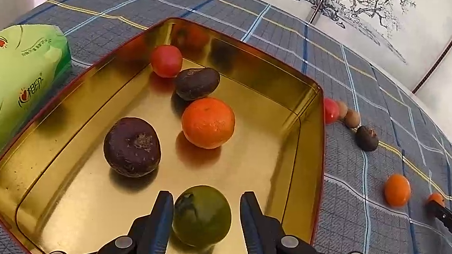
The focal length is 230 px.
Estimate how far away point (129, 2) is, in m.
0.333
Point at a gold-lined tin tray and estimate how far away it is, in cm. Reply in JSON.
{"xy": [54, 191], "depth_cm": 13.7}
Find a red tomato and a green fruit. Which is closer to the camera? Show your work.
Red tomato: pixel (166, 58), depth ~ 21.1 cm
Green fruit: pixel (201, 211), depth ~ 12.3 cm
Comparison: 12.3 < 21.1
Closer to the camera: green fruit
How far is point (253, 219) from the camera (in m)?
0.092
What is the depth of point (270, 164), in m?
0.202
